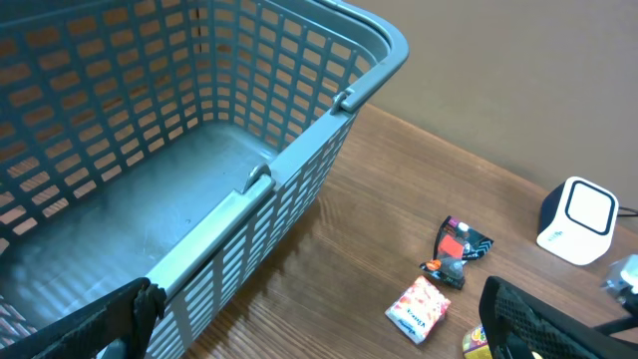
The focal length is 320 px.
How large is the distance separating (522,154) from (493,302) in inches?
27.01

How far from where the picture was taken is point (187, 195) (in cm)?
45.3

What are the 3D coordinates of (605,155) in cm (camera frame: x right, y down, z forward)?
(52.7, -4.7, 58.8)

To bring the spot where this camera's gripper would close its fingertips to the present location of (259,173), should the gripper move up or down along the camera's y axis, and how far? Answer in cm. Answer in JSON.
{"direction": "up", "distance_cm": 3.8}

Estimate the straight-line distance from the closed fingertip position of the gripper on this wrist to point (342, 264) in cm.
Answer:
38.0

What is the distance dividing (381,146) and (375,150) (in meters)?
0.02

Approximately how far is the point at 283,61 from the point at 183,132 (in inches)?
7.80

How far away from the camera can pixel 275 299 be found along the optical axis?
1.356 ft

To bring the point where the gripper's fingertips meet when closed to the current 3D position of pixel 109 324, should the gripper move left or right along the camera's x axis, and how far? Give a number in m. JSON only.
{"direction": "left", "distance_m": 0.048}

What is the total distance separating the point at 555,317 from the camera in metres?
0.07

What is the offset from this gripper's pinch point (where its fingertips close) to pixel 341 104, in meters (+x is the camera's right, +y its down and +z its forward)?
(0.017, -0.089, 0.139)

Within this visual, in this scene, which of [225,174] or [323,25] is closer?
[323,25]

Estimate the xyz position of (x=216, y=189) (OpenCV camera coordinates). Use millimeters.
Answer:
(-149, 14, 470)

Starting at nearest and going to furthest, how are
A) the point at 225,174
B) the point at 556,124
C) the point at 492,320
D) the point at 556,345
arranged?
the point at 556,345
the point at 492,320
the point at 225,174
the point at 556,124

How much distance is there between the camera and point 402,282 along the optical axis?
1.522 ft

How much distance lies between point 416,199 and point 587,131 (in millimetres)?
336

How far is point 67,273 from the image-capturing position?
1.201 ft

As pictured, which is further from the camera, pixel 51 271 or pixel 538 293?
pixel 538 293

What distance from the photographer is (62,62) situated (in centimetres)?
31.8

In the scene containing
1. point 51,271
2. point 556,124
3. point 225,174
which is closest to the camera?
point 51,271

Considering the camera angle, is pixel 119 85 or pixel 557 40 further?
pixel 557 40

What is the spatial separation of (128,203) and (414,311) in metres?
0.40

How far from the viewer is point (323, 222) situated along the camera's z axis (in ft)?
1.65

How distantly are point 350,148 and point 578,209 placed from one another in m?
0.40

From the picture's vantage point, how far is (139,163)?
0.46 meters

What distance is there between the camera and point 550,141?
61.8 centimetres

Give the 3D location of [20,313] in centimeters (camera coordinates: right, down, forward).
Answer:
(-31.1, 13.8, 33.4)
